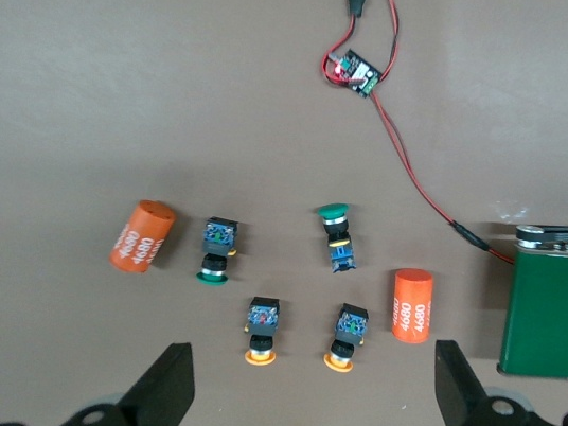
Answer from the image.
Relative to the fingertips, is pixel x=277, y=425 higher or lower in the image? Lower.
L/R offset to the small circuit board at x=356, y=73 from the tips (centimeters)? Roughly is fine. 3 centimeters to the right.
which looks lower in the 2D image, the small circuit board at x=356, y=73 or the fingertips The fingertips.
